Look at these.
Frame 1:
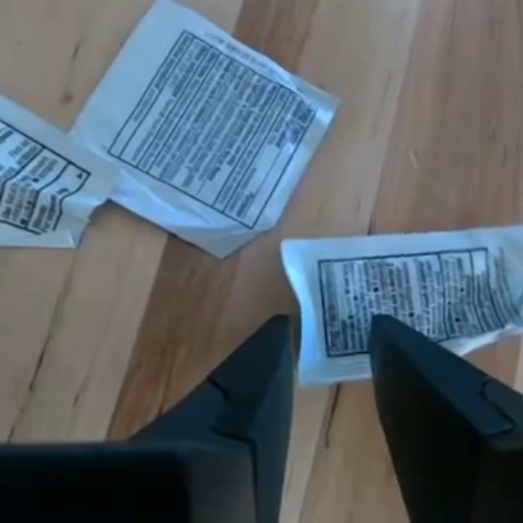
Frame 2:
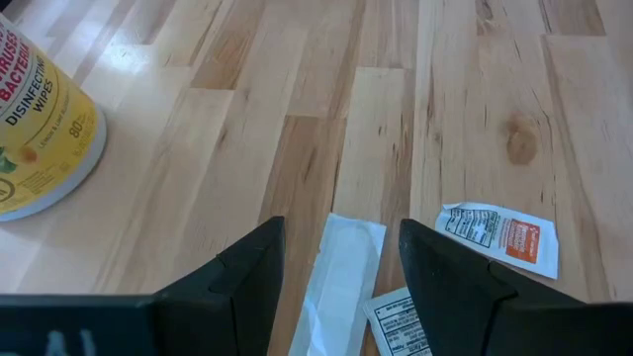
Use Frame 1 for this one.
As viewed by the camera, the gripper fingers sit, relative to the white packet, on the left.
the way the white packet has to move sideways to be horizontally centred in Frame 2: left.
